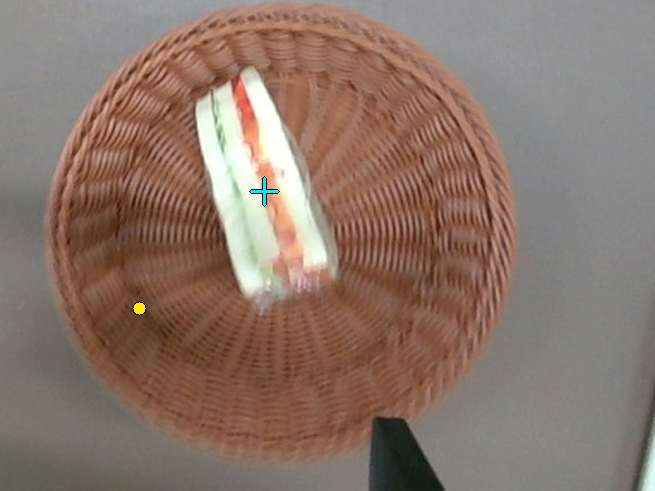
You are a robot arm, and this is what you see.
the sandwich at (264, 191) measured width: 5.6 cm
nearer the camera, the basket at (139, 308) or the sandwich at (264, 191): the sandwich
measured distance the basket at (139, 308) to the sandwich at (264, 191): 15.1 cm
